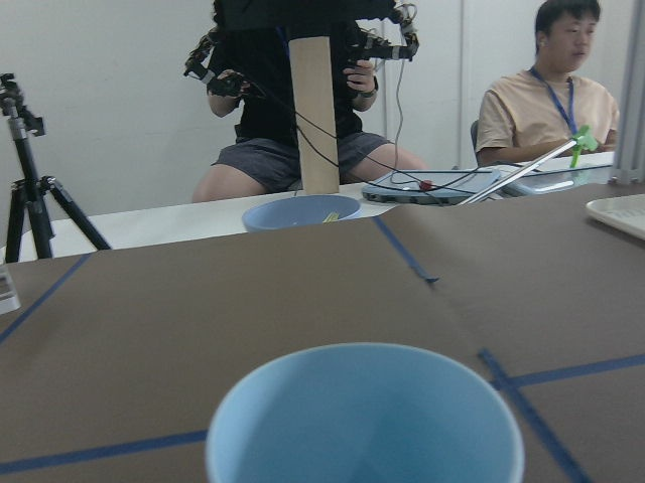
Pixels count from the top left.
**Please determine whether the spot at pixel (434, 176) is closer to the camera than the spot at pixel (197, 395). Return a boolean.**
False

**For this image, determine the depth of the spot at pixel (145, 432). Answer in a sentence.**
The spot at pixel (145, 432) has a depth from the camera of 0.291 metres.

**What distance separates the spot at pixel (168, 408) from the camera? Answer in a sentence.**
The spot at pixel (168, 408) has a depth from the camera of 0.311 metres.

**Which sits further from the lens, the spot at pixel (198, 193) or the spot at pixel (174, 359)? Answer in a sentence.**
Between the spot at pixel (198, 193) and the spot at pixel (174, 359), the one that lies farther from the camera is the spot at pixel (198, 193).

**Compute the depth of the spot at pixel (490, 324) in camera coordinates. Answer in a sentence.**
The distance from the camera to the spot at pixel (490, 324) is 0.372 metres.

